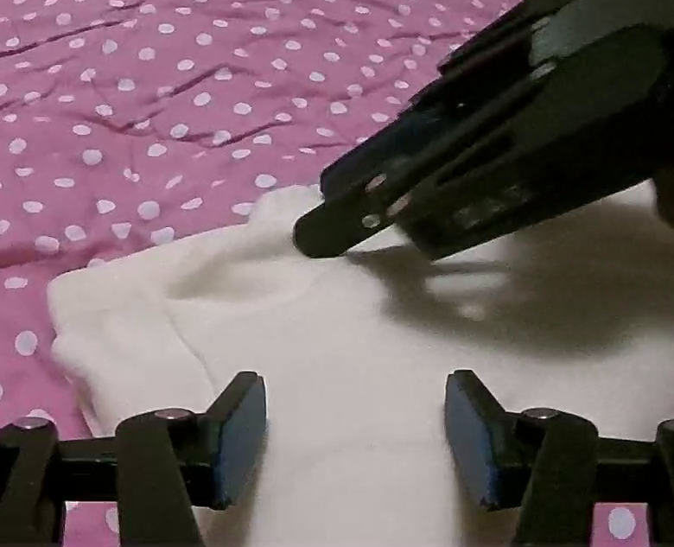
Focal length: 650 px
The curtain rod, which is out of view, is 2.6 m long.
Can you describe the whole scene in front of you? A cream piece of fabric, possibly a garment, lies on a pink cloth with white polka dots. Two dark gripper fingers show at the bottom of the view, and another black mechanical device reaches in from the upper right, casting a shadow on the fabric.
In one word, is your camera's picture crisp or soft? Soft
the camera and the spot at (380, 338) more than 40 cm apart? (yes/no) no
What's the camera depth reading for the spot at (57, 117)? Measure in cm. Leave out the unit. 32.2
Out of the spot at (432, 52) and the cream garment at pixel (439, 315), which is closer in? cream garment at pixel (439, 315)
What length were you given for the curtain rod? 2.6 m
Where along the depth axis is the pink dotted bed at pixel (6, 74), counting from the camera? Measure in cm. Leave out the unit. 33.9
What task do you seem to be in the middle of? I seem to be handling or folding a piece of cloth.
